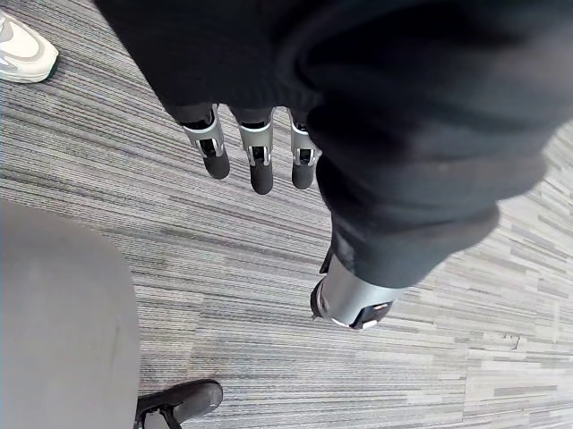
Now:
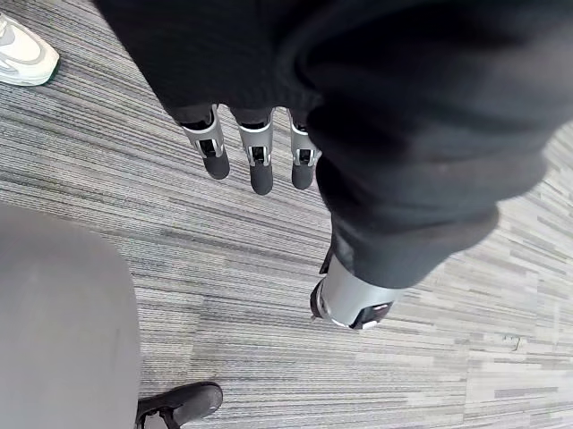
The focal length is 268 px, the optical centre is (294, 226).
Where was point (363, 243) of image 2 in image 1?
on the gripper
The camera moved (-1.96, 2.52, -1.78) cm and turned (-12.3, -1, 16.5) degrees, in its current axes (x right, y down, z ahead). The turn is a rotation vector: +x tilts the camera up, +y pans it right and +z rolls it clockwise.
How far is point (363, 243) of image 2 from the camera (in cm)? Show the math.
In image 1: it moves with the camera, so can't triangulate
Depth by eye ≈ 7.6 cm
